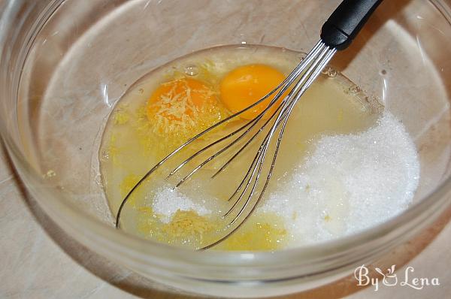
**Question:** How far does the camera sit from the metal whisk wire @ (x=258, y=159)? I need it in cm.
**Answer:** 49

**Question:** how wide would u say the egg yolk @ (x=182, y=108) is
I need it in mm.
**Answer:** 42

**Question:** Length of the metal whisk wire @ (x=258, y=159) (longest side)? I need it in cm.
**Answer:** 16

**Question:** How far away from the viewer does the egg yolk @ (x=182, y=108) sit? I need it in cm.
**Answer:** 51

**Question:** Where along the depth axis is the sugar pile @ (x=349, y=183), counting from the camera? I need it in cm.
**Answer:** 47

